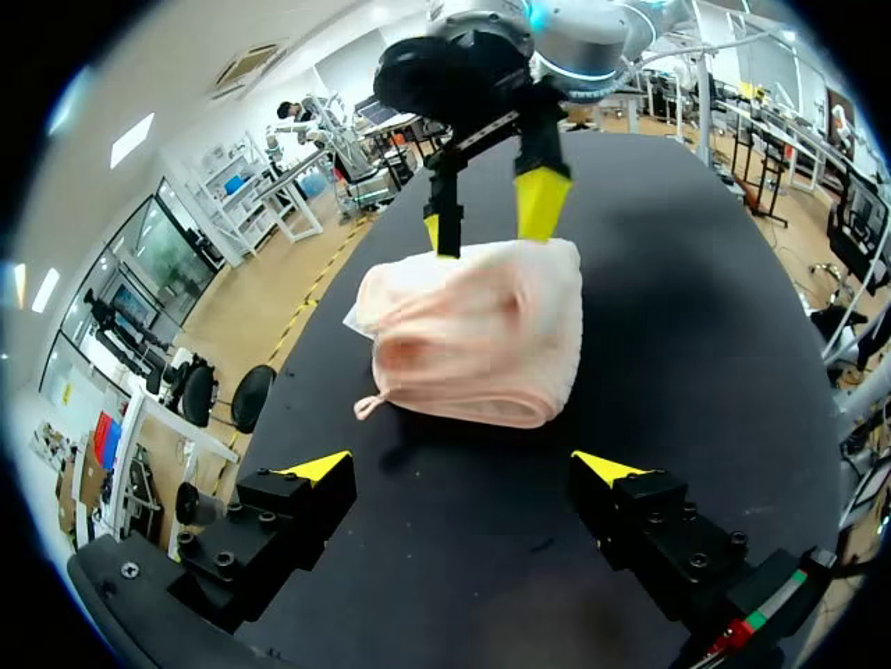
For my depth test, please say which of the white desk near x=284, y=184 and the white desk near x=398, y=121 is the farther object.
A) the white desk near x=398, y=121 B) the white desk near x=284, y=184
B
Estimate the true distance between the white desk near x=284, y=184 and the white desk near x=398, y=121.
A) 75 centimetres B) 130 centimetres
B
